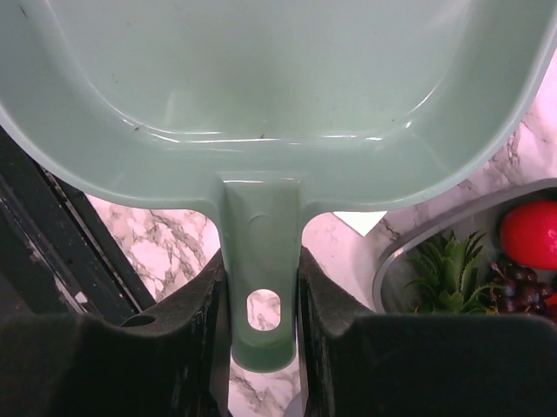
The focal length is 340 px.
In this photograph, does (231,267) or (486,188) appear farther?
(486,188)

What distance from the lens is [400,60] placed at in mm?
99

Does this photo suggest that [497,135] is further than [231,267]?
No

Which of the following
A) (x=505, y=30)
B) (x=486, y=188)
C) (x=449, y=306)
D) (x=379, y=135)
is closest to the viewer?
(x=505, y=30)

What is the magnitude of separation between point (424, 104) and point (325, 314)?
0.241ft

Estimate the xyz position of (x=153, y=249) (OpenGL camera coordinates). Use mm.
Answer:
(-163, -51, -436)

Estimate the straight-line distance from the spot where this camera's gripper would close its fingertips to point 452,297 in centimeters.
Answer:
28.9

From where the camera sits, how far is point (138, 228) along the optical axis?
43.1 centimetres

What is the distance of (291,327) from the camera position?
0.126 meters

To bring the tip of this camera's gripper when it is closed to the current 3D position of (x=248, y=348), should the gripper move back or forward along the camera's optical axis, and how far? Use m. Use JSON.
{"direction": "back", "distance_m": 0.020}

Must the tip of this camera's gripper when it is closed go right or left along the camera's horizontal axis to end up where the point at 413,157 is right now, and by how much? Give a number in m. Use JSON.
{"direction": "right", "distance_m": 0.048}

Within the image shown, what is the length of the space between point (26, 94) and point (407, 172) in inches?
4.36

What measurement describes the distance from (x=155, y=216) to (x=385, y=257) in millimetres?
287

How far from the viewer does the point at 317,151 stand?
11.6 cm

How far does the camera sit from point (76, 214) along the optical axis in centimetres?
43.3

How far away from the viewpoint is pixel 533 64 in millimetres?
82

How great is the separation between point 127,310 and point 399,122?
457mm

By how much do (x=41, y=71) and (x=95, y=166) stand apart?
0.030 metres

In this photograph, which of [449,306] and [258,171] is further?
[449,306]

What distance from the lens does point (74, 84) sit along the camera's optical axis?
10.6 centimetres

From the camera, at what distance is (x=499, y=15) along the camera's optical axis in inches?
3.49

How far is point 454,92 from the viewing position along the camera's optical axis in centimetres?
10.1

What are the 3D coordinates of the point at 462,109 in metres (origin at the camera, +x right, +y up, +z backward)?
(0.053, 0.030, -0.099)

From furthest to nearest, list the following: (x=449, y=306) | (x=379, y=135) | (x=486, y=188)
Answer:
1. (x=486, y=188)
2. (x=449, y=306)
3. (x=379, y=135)

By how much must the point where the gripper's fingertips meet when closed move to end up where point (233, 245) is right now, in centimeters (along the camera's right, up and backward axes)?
(-0.9, 0.8, 3.9)

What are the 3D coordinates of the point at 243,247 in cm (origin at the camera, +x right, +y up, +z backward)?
(-1.2, -1.2, -11.0)

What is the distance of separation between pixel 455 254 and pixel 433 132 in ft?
0.947
